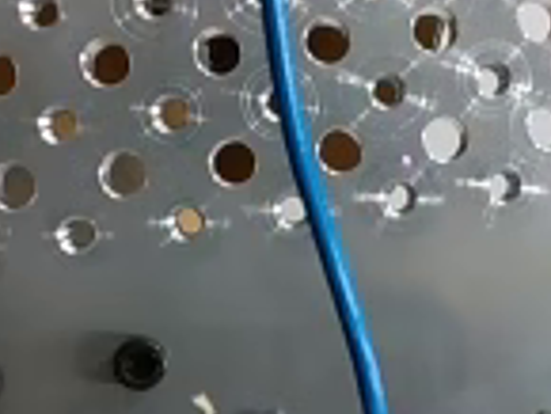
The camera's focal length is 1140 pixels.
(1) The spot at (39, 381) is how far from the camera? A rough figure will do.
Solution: 22 centimetres
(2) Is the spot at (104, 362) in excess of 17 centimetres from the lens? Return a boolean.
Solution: True
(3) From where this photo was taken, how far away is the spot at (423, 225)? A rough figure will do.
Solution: 22 centimetres
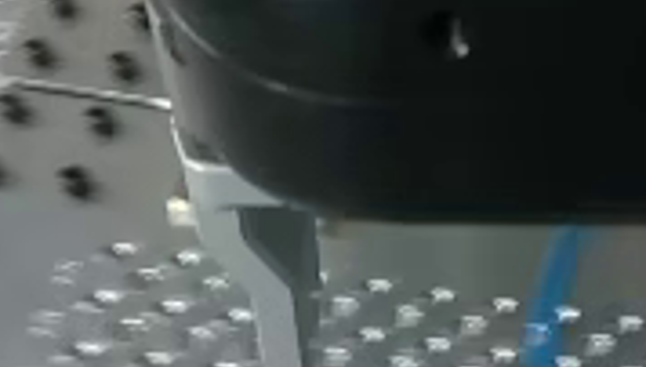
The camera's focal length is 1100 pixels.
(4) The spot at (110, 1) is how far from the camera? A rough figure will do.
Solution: 44 centimetres
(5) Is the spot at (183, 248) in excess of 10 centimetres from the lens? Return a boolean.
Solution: True
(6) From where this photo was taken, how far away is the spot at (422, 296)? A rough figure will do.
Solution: 34 centimetres
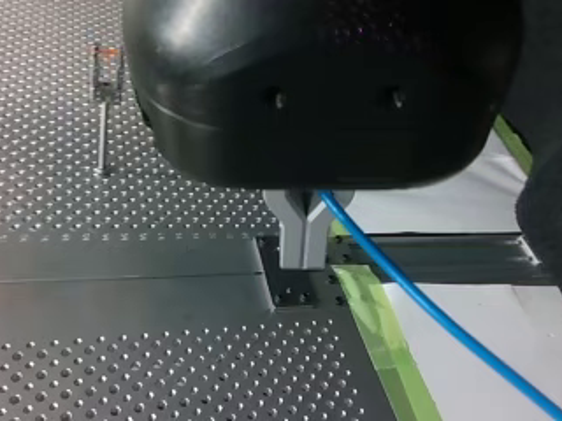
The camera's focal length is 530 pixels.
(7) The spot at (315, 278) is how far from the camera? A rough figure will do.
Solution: 62 centimetres
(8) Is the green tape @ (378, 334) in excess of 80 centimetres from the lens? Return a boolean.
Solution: False
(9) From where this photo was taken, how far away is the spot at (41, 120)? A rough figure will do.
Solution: 67 centimetres
